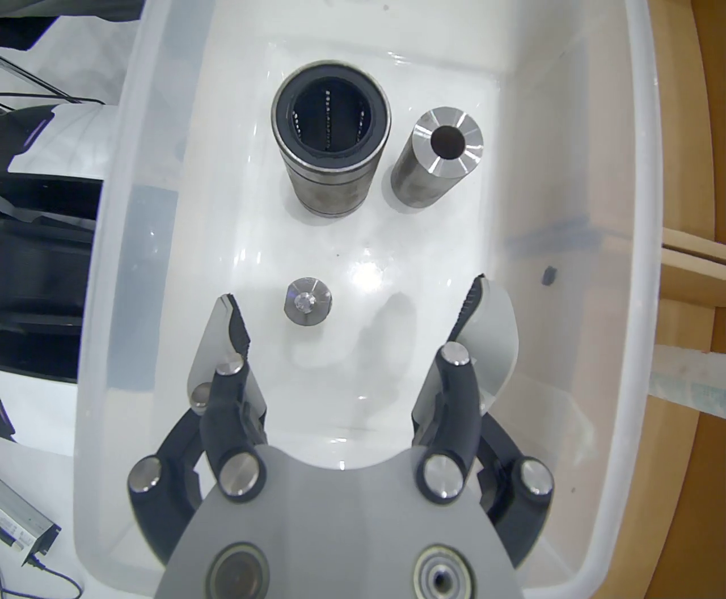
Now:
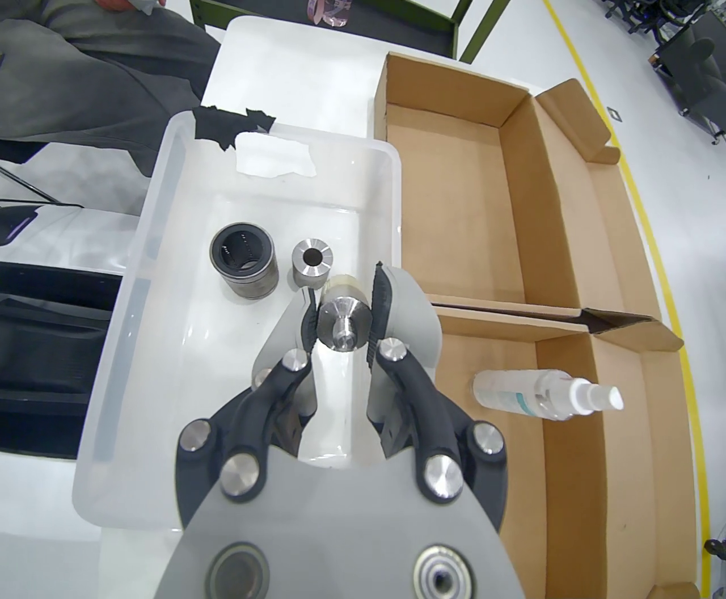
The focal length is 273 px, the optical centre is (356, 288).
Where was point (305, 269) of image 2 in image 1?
[433, 163]
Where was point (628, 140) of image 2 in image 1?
out of view
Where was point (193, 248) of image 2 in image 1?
[238, 132]
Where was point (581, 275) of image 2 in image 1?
out of view
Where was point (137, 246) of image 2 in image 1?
[132, 89]
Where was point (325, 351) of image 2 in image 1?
[435, 302]
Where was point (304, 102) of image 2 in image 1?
out of view
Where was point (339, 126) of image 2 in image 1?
out of view
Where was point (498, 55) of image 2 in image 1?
out of view
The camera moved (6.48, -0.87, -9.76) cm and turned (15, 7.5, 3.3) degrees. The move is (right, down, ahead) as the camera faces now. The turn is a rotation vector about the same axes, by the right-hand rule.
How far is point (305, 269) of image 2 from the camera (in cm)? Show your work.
Match in image 1: (433, 163)
Lens distortion: small
With the camera's turn undone = (433, 163) rotated by (-15, -7.5, -3.3) degrees = (386, 241)
Disparity in x = 386 - 305 = 81 px
Pixels from centre = 386 - 356 = 30 px
Depth = (focal length * move right - pixels from centre * move ahead) / disparity = (273 * 6.48 - 30 * (-9.76)) / 81 = (1769.04 - (-292.8)) / 81 = 2061.84 / 81 = 25.5 cm
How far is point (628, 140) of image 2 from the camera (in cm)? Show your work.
Match in image 1: out of view, so can't triangulate
Depth by eye ~ 163.1 cm
